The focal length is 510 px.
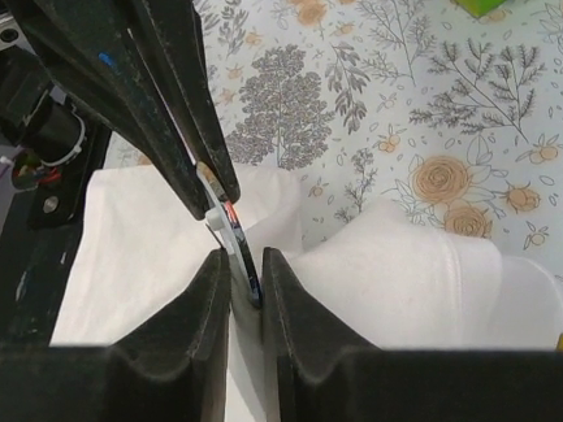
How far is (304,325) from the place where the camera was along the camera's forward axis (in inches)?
3.52

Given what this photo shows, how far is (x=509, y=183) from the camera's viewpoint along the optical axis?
351mm

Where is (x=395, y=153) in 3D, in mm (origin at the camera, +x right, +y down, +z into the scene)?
(87, -44, 397)

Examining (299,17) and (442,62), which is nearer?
(442,62)

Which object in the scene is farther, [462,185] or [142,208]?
[142,208]

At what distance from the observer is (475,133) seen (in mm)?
378

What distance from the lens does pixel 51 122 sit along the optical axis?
51.2 centimetres

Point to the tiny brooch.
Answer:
(234, 230)

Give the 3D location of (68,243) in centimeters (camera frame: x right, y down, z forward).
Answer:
(-21.5, 3.3, 50.3)

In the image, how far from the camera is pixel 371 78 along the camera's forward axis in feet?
1.448

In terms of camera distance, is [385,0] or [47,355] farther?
[385,0]

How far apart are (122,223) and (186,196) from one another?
1.168 ft

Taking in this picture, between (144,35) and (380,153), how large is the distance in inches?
11.67

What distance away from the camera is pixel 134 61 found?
0.126 metres

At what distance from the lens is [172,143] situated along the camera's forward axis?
13.5cm

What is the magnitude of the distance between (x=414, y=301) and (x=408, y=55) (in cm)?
32.0

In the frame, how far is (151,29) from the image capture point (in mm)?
126

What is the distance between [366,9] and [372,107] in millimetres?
119
